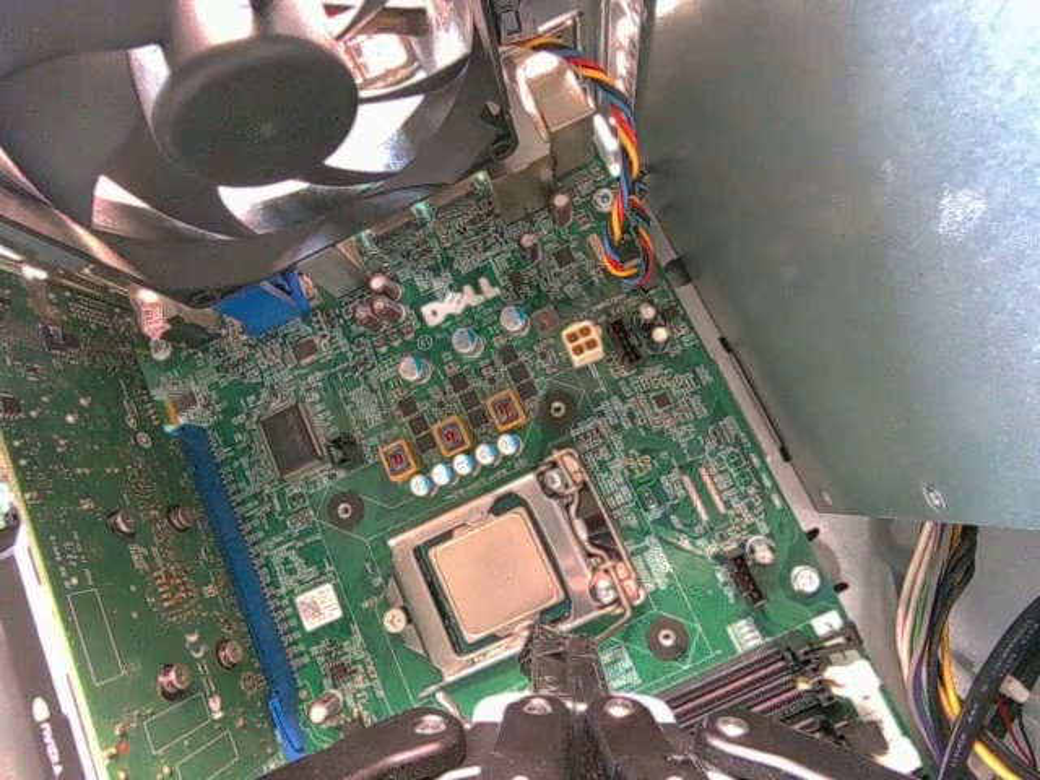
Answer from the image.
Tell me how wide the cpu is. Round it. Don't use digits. three centimetres
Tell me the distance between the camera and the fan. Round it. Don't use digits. twelve centimetres
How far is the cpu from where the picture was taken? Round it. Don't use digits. twenty centimetres
